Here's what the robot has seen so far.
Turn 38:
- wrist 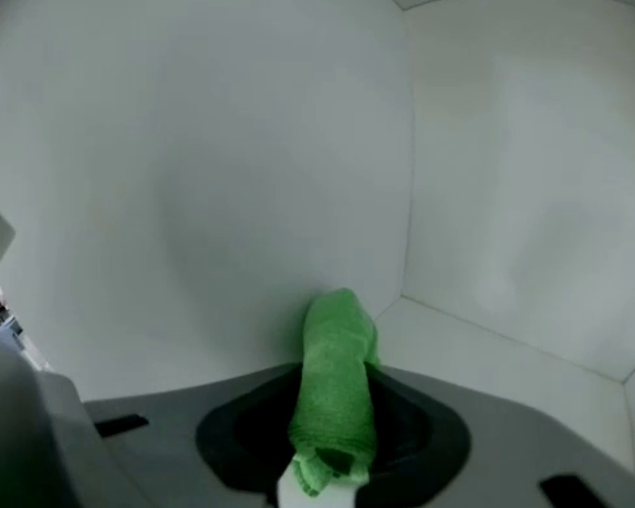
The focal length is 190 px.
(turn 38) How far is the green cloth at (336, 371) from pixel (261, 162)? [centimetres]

I get 9.3 centimeters.

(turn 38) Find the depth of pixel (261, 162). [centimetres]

I'd say 7.3 centimeters.

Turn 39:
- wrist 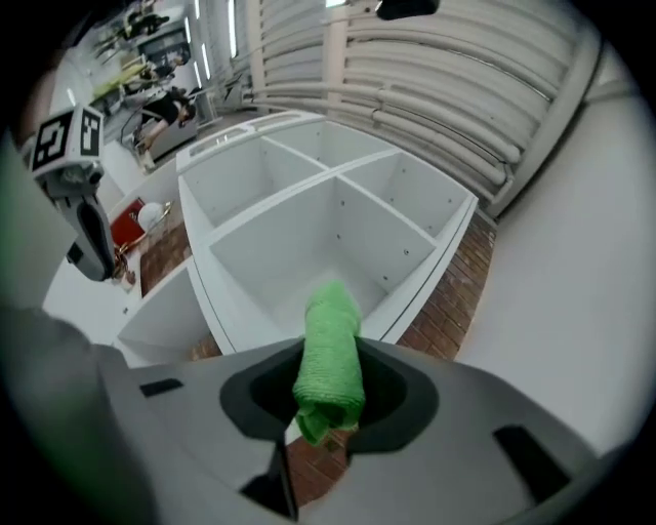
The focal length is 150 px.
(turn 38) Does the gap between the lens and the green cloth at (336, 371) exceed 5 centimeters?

yes

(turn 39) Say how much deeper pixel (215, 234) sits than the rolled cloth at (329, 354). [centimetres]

Close to 15.4 centimeters.

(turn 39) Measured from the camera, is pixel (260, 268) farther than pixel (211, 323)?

yes

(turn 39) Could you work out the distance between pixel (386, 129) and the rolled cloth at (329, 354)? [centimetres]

Straight line: 146.5 centimeters.

